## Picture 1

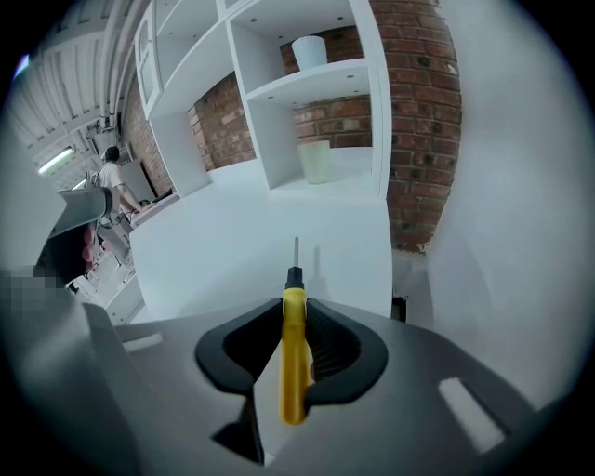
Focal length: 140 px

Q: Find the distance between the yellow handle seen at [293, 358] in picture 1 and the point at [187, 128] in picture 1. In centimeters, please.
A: Looks like 115.6 cm.
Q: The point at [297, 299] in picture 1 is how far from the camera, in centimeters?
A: It's 10.6 cm away.
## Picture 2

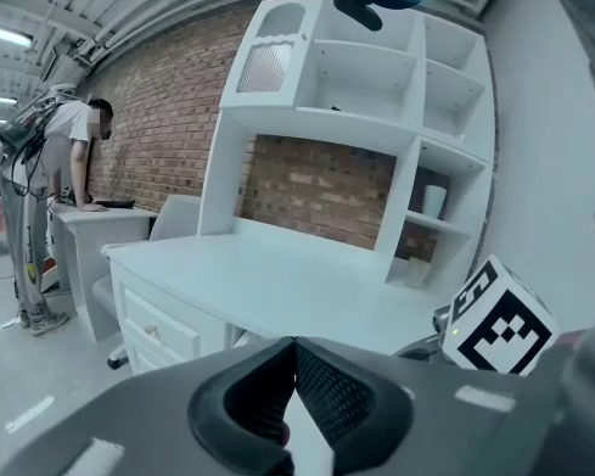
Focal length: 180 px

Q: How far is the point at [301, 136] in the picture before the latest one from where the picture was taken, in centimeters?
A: 53.6 cm, roughly.
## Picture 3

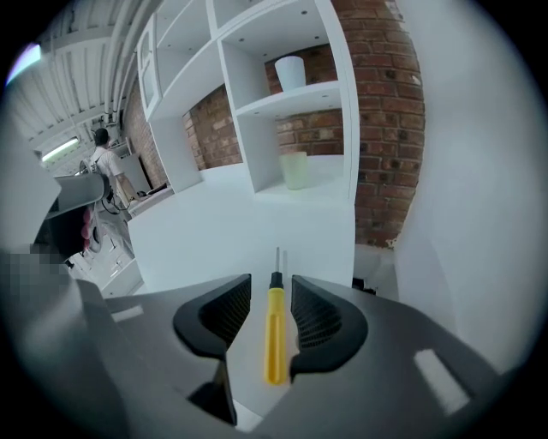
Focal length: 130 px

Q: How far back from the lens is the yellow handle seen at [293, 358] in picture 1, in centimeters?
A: Roughly 8.5 cm.
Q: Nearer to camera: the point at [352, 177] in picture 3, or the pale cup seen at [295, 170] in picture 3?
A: The point at [352, 177] in picture 3, I think.
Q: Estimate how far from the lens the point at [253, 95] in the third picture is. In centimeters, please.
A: I'd estimate 32.5 cm.
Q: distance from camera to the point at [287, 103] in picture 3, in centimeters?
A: Roughly 25.8 cm.
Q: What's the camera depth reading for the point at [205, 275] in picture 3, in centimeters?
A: 19.1 cm.
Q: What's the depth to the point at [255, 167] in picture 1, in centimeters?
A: 64.2 cm, roughly.
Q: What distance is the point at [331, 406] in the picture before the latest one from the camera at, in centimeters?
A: Roughly 6.7 cm.
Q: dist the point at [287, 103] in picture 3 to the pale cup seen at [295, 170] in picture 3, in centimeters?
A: About 17.5 cm apart.
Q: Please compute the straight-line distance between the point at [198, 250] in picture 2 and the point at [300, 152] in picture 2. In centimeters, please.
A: Around 68.1 cm, point to point.
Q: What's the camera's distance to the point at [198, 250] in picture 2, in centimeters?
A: It's roughly 54.3 cm from the lens.
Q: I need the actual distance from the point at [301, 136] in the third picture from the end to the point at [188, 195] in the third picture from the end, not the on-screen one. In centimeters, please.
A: 73.1 cm
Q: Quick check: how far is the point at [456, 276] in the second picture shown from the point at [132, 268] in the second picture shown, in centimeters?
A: Roughly 95.8 cm.
